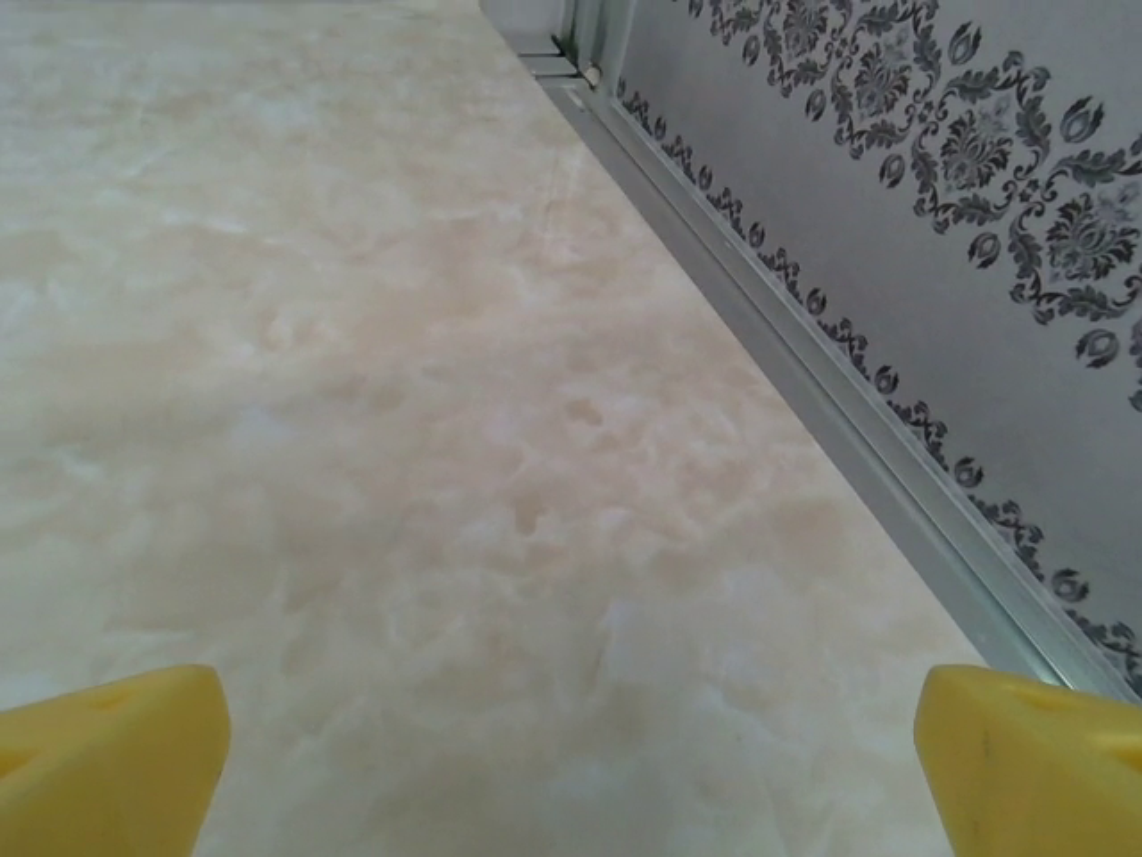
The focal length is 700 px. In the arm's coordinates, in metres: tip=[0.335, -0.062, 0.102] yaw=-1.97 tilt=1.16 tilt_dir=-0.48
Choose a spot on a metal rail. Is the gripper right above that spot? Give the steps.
Metal rail: pixel (803, 357)
Spot straight below the gripper: (496, 842)
Gap right in the image: about 0.130 m
Gap up in the image: about 0.203 m
Image right, in the arm's axes = (cos(yaw), sin(yaw)) = (cos(-1.97), sin(-1.97)) = (-0.389, -0.921)
Image up, in the arm's axes = (-sin(yaw), cos(yaw)) = (0.921, -0.389)
Move = gap right * image right + gap up * image up = 0.130 * (-0.389, -0.921) + 0.203 * (0.921, -0.389) = (0.136, -0.199) m
New position = tip + move = (0.335, -0.062) + (0.136, -0.199) = (0.471, -0.261) m
Distance to move = sqrt(0.136^2 + (-0.199)^2) = 0.241 m
Lined up (within 0.02 m)? 0.241 >= 0.02, so no
